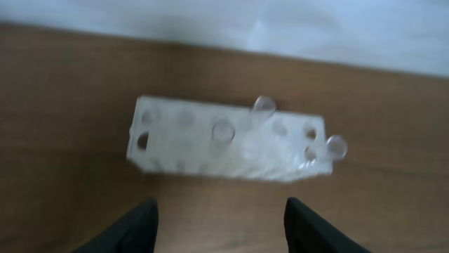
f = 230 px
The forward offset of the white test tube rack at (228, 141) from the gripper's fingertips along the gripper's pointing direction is 4.3 inches.
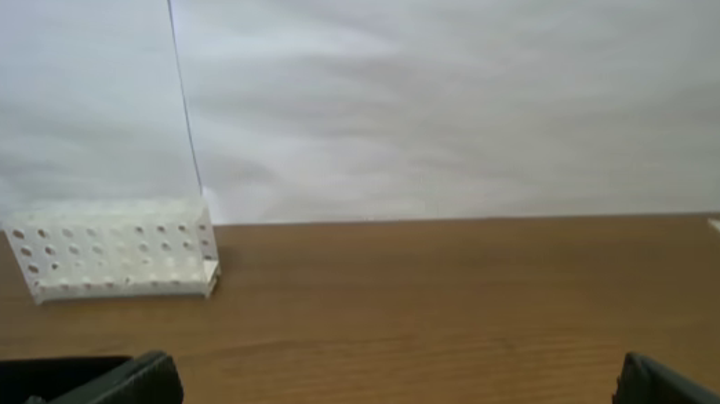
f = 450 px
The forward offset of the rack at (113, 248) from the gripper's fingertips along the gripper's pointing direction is 10.9 inches.
